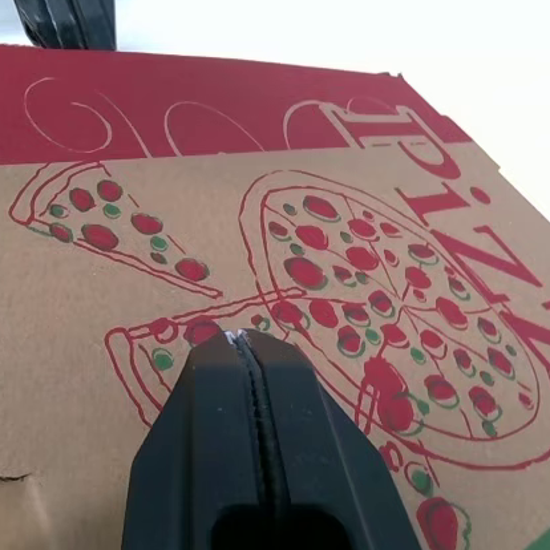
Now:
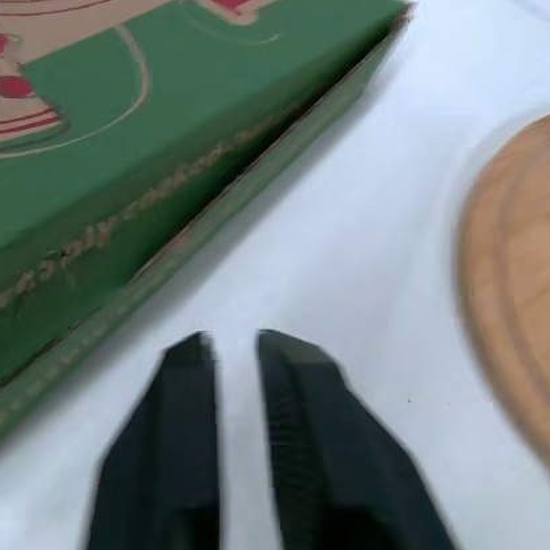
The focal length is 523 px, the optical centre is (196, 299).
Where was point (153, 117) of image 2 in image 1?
out of view
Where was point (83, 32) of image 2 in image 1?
[532, 522]
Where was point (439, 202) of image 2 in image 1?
out of view
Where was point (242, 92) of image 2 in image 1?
out of view
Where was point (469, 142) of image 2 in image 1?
out of view
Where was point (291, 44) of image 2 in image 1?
out of view
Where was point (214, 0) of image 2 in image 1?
out of view
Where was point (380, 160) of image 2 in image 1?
out of view
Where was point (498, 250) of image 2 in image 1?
out of view
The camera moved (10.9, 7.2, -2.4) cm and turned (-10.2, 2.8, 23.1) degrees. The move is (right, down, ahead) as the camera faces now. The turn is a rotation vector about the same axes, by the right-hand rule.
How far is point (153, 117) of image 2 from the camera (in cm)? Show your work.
Match in image 1: out of view, so can't triangulate
Depth ≈ 13.0 cm
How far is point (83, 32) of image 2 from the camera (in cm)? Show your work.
Match in image 1: (532, 522)
Lens distortion: small
With the camera's turn undone = (532, 522) rotated by (10.2, -2.8, -23.1) degrees = (525, 284)
Parallax in x = 525 - 83 = 442 px
Pixels from centre = 525 - 196 = 329 px
Depth = (focal length × move right - pixels from centre × move ahead) / parallax = (523 × 10.9 - 329 × (-2.4)) / 442 = (5700.7 - (-789.6)) / 442 = 6490.3 / 442 = 14.7 cm
